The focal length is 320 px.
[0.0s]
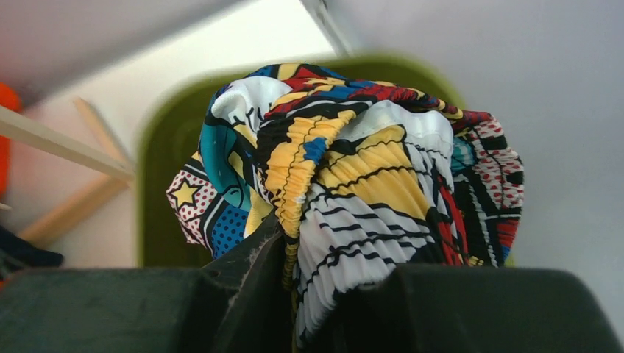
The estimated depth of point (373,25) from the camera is 0.45 meters.
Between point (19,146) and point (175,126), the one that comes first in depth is point (175,126).
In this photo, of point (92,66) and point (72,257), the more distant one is point (92,66).
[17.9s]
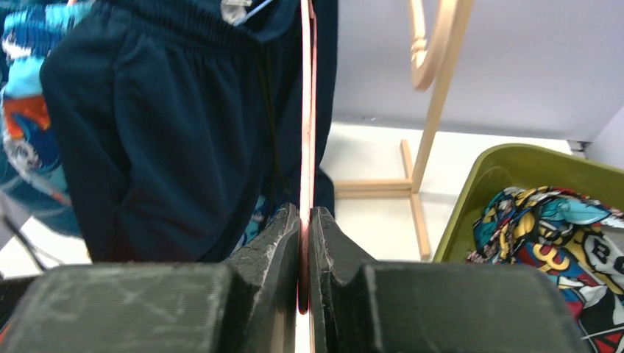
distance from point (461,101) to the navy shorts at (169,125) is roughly 0.60 meters
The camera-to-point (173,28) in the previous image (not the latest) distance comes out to 0.48 meters.
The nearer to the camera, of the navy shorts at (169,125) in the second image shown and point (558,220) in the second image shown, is the navy shorts at (169,125) in the second image shown.
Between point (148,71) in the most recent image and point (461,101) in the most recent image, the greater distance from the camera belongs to point (461,101) in the most recent image.
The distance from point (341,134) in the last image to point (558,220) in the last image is 0.45 meters.
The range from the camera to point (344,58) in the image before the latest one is 0.27 meters.
